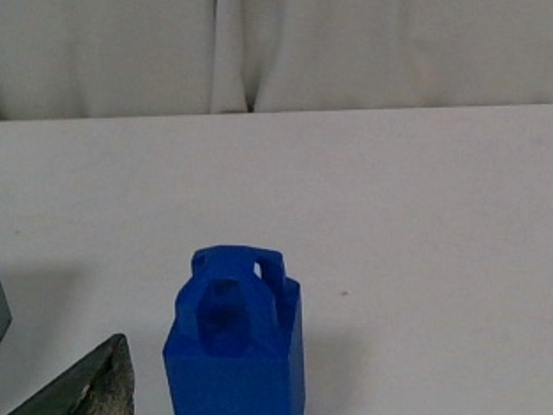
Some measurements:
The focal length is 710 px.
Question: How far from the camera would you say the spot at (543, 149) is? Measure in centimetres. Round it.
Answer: 52 cm.

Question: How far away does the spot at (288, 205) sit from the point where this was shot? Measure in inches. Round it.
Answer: 19 in.

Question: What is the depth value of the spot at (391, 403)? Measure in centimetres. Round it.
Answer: 32 cm.

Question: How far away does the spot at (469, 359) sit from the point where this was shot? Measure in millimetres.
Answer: 343 mm.

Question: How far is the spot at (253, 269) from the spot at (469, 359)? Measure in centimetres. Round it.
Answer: 14 cm.

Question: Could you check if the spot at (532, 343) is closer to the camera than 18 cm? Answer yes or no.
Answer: No.

